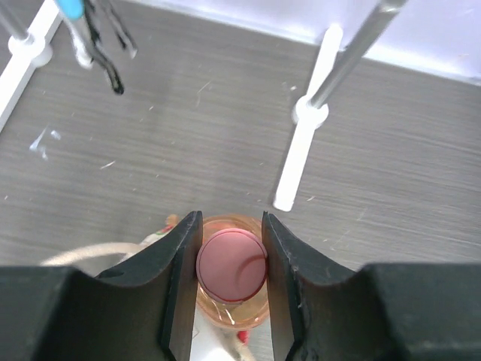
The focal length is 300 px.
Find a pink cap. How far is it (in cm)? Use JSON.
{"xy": [231, 265], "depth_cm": 12.5}
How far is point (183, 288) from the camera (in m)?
0.094
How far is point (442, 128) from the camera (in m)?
0.554
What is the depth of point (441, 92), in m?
0.574
